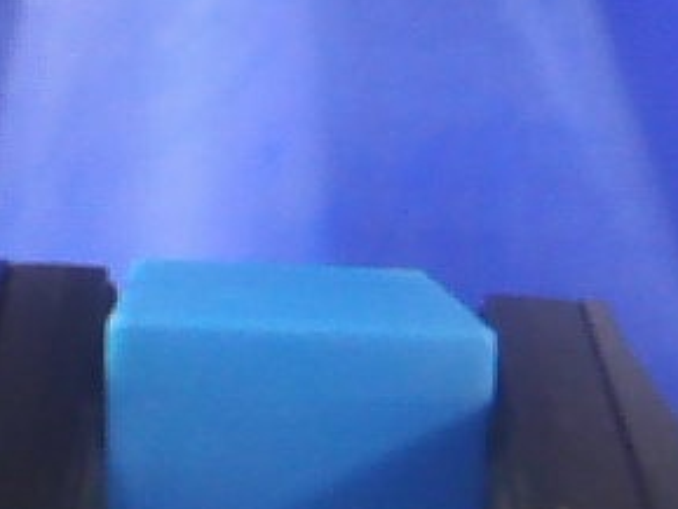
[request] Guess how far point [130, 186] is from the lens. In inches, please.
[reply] About 17.8 in.
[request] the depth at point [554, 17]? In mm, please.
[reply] Depth: 553 mm.
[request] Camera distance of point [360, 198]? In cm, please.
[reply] Depth: 46.5 cm.
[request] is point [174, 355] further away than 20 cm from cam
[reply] No
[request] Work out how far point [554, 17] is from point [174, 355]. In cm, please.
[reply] Approximately 48.4 cm.
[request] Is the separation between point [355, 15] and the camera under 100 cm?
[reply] Yes
